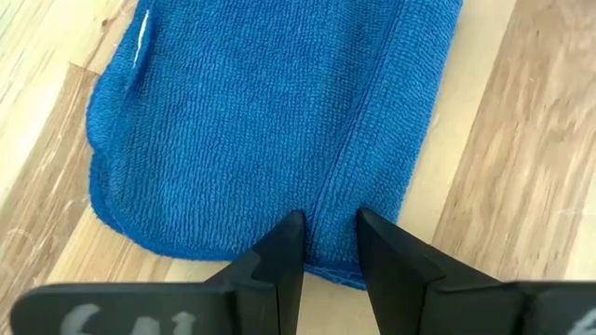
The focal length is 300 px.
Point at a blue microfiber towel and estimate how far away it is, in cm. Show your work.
Location: (264, 98)
Endpoints: (95, 90), (419, 145)
Apparent size = √((419 - 95)² + (145 - 90)²) = 329 px
Real size ≈ 12.3 cm
Depth = focal length × real size / apparent size = 300 × 12.3 / 329 = 11.2 cm
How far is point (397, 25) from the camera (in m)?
0.108
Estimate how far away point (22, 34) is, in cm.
13.9
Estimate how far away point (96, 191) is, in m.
0.109
